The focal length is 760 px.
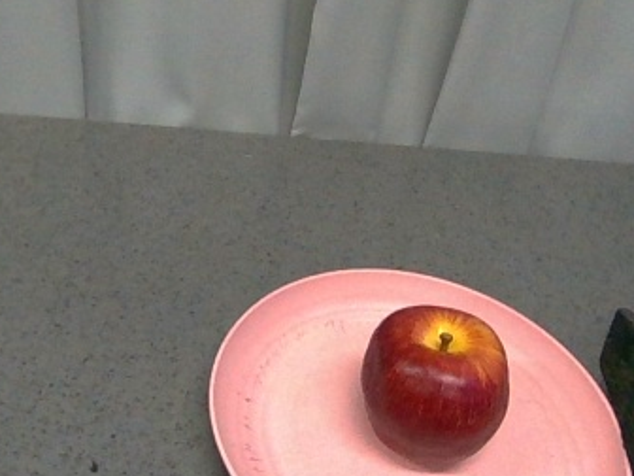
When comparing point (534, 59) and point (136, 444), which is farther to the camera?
point (534, 59)

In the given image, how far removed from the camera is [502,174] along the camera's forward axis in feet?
2.370

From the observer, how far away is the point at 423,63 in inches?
27.87

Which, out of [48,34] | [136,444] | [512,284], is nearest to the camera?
[136,444]

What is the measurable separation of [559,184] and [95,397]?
0.472 meters

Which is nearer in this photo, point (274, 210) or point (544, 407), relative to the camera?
point (544, 407)

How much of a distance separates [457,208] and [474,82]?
127 millimetres

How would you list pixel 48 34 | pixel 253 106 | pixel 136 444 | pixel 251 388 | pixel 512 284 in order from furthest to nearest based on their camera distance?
pixel 253 106
pixel 48 34
pixel 512 284
pixel 251 388
pixel 136 444

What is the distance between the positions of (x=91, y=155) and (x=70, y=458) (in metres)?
0.333

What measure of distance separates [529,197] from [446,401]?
0.349 metres

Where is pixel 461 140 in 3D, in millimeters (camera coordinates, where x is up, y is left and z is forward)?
(95, -137, 748)

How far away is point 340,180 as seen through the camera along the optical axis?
0.681 metres

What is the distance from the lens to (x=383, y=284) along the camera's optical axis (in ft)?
1.727

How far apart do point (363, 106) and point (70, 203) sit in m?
0.293

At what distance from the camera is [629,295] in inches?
23.60

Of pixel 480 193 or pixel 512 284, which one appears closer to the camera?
pixel 512 284

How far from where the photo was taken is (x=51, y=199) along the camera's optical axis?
605mm

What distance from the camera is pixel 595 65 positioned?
70.9cm

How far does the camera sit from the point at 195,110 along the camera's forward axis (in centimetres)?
72.7

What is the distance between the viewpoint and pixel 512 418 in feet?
1.537

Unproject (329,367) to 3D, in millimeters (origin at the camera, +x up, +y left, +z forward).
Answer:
(-80, -6, 481)

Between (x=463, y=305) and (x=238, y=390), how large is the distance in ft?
0.547

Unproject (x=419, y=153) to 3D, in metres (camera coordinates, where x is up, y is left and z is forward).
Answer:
(0.081, -0.096, 0.738)
